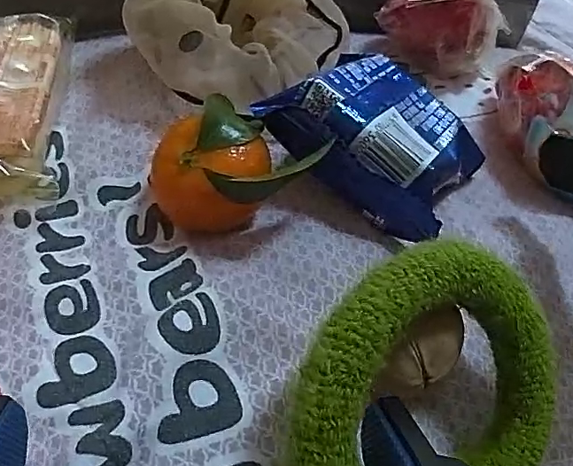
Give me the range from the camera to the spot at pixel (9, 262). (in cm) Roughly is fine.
15cm
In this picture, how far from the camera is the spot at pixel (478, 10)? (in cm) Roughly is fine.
21cm
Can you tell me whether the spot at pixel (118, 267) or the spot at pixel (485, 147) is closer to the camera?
the spot at pixel (118, 267)
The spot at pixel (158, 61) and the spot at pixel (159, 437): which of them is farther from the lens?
the spot at pixel (158, 61)
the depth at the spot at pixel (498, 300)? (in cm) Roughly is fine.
12cm
